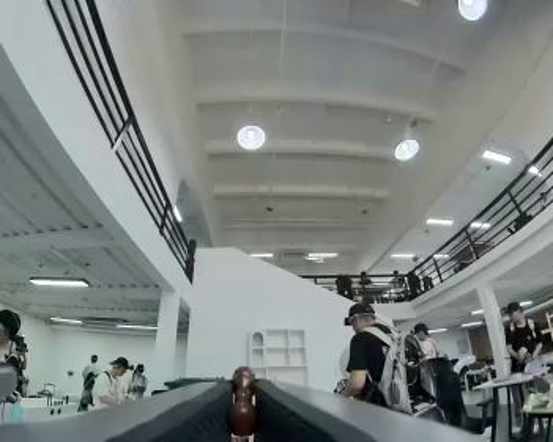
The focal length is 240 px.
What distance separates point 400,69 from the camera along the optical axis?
4.841m

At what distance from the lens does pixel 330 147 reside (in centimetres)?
659.6

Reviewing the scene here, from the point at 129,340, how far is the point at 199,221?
4.125 metres

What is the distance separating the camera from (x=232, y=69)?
4742mm

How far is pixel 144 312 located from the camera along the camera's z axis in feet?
17.808

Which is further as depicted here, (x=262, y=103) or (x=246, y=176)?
(x=246, y=176)

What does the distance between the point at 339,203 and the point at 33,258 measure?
860.1 cm

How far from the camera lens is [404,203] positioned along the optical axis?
766.0 cm

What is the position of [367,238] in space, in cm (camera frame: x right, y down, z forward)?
(385.7, 65.7, 987.0)

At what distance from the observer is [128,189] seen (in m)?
2.212

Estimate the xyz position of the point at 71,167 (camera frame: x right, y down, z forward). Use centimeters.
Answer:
(-146.5, -45.7, 137.7)

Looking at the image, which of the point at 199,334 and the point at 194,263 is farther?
the point at 194,263

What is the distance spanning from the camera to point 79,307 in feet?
16.157

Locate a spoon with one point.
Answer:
[243,409]

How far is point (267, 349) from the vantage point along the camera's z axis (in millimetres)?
3894

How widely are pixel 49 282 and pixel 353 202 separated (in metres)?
8.722

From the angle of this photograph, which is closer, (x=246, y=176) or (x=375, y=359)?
(x=375, y=359)

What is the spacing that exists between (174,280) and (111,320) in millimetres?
3948
